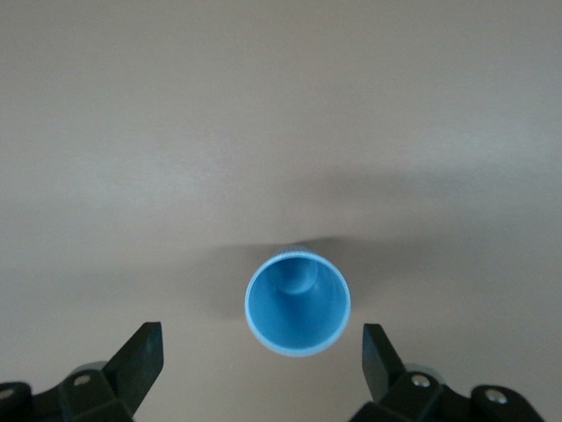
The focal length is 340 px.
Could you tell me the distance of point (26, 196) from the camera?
0.352 metres

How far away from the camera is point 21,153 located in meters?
0.347

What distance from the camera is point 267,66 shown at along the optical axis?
0.340 m

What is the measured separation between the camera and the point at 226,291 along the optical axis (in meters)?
0.366

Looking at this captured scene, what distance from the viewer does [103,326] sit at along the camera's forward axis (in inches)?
14.52

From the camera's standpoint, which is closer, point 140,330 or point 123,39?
point 140,330

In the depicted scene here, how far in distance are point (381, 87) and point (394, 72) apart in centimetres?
2.0

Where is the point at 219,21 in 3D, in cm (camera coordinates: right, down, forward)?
(-6.4, -19.1, 33.5)

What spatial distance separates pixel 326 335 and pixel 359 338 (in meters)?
0.109

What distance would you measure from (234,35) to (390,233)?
0.843 ft

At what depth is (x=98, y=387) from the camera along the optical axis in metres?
0.105

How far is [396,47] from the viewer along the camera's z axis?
0.339 meters

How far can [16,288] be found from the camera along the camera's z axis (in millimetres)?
363

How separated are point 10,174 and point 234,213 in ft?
0.772

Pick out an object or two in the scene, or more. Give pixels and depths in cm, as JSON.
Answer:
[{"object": "cup", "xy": [296, 303], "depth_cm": 35.2}]

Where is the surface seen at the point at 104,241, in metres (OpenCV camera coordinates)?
(-0.190, 0.028, 0.359)

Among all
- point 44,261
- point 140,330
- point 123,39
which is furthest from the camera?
point 44,261

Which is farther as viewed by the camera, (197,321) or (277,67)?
(197,321)
